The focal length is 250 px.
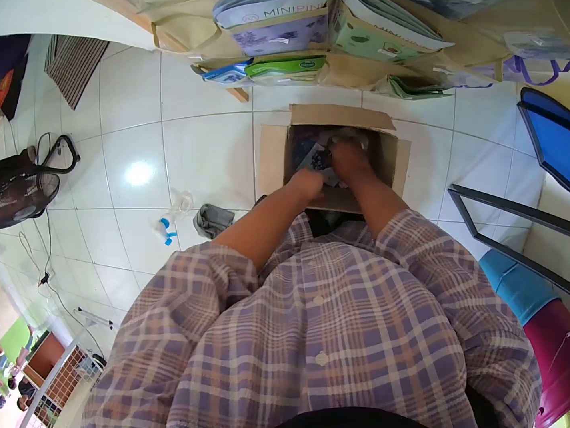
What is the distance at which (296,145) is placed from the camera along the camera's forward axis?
2.107 feet

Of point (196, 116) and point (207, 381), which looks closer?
point (207, 381)

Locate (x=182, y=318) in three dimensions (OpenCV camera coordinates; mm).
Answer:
(-107, 107, 222)

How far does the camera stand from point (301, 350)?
202 millimetres

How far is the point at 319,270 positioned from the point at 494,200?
83.0 cm

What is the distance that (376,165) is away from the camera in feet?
1.971

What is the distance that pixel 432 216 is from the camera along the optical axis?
0.717 meters

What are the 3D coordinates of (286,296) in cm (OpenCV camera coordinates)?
(0.2, 9.9, 28.3)

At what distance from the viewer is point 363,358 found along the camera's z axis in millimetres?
175

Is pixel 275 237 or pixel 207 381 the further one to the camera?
pixel 275 237

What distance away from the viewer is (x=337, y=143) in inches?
21.40

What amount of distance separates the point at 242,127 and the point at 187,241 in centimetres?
43.7

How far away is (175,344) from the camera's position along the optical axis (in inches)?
7.16

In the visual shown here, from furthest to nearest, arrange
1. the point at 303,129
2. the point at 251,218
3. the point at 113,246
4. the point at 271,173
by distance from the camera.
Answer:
1. the point at 113,246
2. the point at 303,129
3. the point at 271,173
4. the point at 251,218

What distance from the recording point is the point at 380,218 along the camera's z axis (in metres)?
0.424

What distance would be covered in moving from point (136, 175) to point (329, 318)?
824mm

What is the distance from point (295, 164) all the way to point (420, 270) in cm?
45.0

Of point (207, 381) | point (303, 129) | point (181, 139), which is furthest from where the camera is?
point (181, 139)

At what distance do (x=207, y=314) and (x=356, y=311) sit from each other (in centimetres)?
15.3

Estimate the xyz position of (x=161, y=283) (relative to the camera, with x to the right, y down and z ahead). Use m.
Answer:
(-0.154, 0.083, 0.270)

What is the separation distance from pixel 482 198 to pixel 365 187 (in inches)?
22.98

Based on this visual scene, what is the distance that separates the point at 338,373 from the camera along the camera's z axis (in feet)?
0.539

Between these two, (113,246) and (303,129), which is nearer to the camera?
(303,129)
